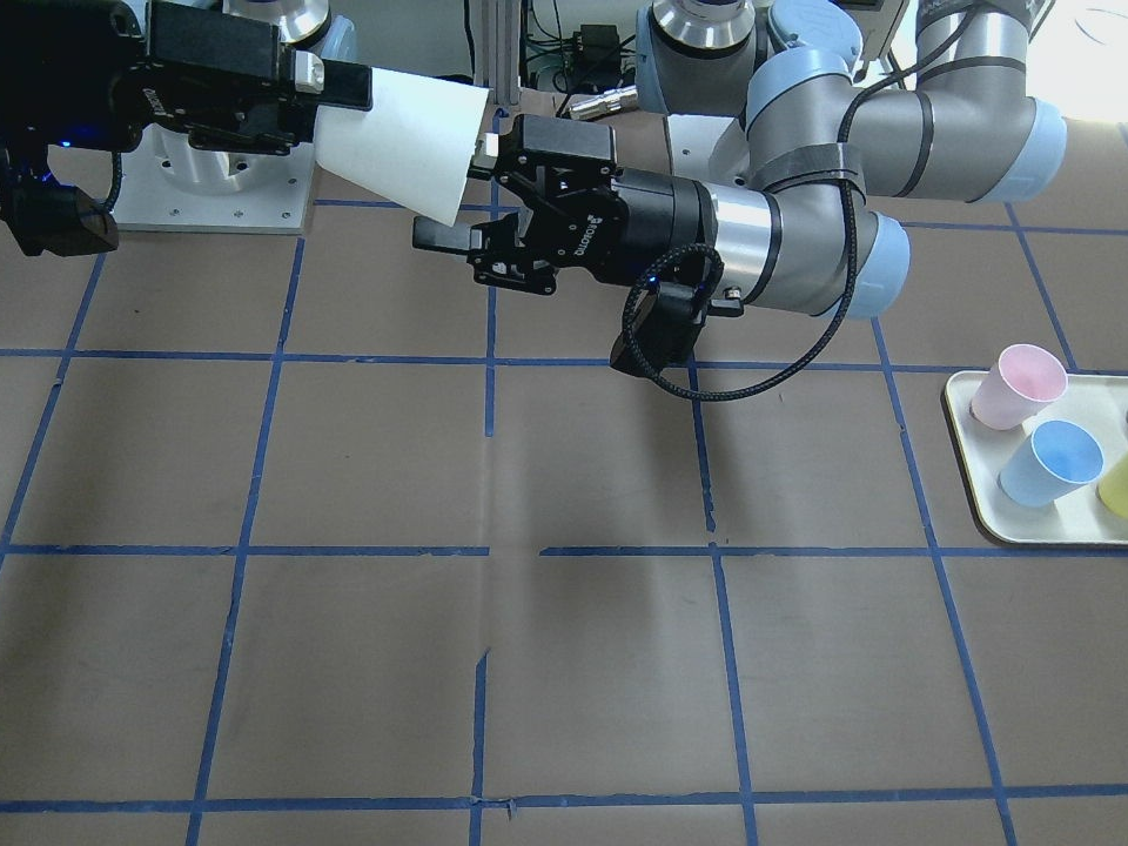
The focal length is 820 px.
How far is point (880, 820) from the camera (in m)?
0.742
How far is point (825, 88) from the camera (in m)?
0.573
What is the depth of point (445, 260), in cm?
103.8
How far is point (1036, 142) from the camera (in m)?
0.575
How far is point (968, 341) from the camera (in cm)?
102.3
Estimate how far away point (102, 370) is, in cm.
94.0
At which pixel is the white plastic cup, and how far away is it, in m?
(415, 143), 0.439 m
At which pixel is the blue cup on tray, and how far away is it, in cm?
(1059, 458), 89.5 cm
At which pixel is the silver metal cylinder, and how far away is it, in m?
(611, 101), 1.177 m
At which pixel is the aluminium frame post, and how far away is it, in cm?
(496, 21), 108.5 cm
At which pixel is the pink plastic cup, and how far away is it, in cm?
(1025, 380), 93.9 cm
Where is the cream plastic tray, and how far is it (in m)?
(1048, 455), 0.895 m
